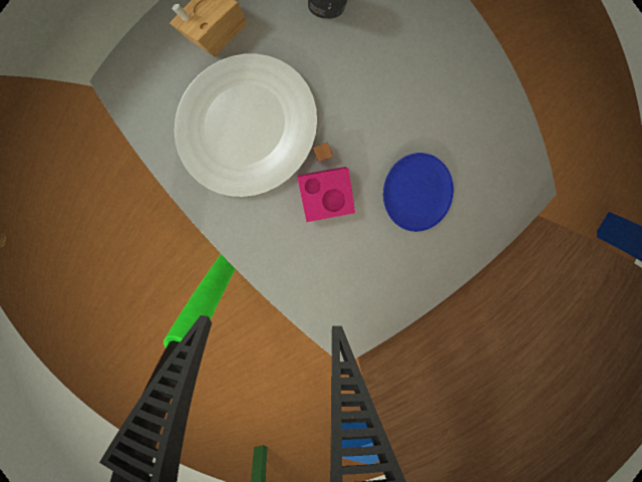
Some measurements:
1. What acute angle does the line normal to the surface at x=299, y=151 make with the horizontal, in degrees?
74 deg
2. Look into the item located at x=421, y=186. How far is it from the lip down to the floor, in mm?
12 mm
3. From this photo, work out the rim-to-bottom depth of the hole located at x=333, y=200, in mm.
11 mm
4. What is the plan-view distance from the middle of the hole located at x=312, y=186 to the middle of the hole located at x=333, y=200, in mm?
42 mm
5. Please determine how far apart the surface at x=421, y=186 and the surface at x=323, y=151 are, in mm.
198 mm
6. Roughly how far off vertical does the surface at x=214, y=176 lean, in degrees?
74 deg
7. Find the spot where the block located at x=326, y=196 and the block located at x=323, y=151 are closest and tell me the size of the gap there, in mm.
17 mm
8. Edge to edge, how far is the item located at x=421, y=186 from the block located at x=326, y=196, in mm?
57 mm
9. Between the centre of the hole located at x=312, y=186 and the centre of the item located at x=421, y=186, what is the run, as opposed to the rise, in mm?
199 mm
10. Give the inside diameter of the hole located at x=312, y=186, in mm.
26 mm
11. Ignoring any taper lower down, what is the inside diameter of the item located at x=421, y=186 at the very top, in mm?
146 mm
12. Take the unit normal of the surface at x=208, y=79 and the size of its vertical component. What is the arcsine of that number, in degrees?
74 deg
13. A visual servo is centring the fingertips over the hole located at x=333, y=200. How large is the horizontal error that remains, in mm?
69 mm
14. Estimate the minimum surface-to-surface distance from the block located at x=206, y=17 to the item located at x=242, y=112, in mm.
22 mm
